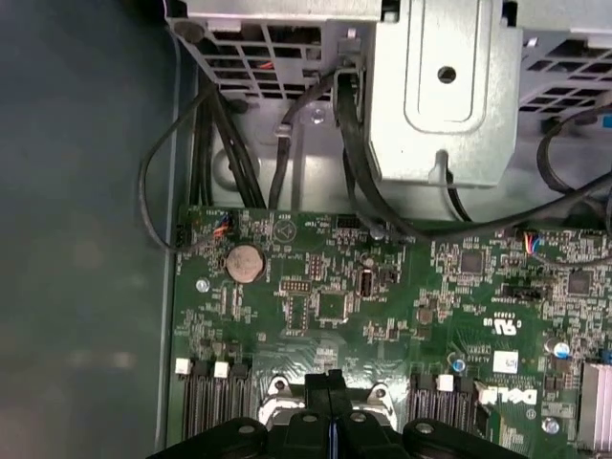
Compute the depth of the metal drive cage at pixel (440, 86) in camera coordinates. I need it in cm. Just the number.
12.4
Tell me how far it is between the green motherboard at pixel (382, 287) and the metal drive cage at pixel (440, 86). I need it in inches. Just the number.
4.5
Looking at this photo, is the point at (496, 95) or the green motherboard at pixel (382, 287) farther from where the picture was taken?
green motherboard at pixel (382, 287)
